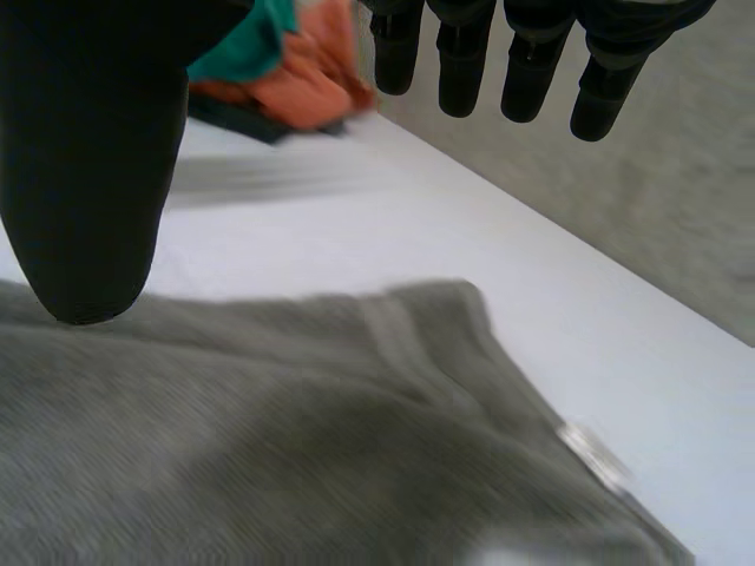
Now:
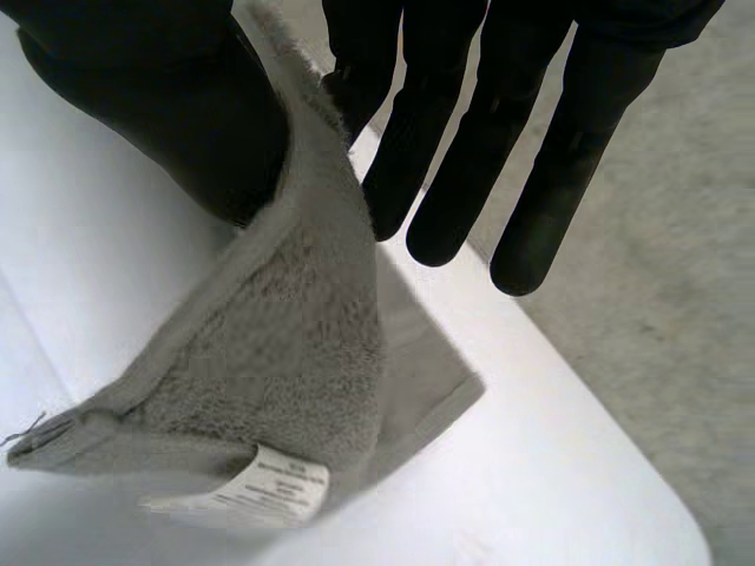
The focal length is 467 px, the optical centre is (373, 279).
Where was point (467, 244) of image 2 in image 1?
[691, 309]
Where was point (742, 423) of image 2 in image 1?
out of view
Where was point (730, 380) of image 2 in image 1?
out of view
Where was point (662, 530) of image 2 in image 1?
out of view
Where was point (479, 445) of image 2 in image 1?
out of view
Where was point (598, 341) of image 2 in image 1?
out of view
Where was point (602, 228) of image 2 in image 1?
out of view
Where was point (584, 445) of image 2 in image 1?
out of view
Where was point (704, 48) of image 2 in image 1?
out of view
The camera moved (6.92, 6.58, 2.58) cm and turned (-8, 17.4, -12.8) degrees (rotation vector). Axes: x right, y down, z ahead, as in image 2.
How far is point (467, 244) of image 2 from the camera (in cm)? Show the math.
Same point in image 1: (691, 309)
Lens distortion: small
Corrected for the turn = (691, 309) rotated by (8, -17.4, 12.8) degrees = (509, 290)
Shift in y = 290 - 244 = 46 px
Pixels from centre = 290 - 279 = 11 px
Depth = (focal length × move down - pixels from centre × move ahead) / shift = (467 × 6.58 - 11 × 2.58) / 46 = (3072.86 - 28.38) / 46 = 3044.48 / 46 = 66.2 cm
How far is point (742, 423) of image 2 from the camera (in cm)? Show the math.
Same point in image 1: out of view, so can't triangulate
Depth ≈ 52.5 cm
